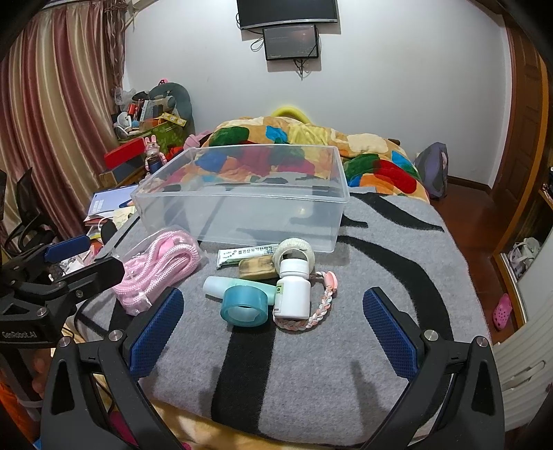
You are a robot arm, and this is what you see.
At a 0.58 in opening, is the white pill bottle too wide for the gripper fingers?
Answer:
Yes
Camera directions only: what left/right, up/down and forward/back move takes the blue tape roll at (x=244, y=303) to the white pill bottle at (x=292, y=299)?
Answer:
Right 1.4 in, up 0.0 in, forward 0.3 in
